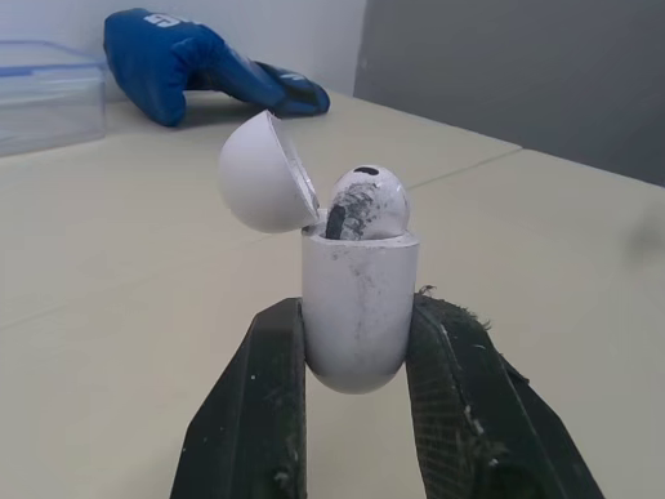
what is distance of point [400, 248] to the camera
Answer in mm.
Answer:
80 millimetres
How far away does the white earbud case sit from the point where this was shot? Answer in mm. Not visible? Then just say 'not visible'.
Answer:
81 millimetres
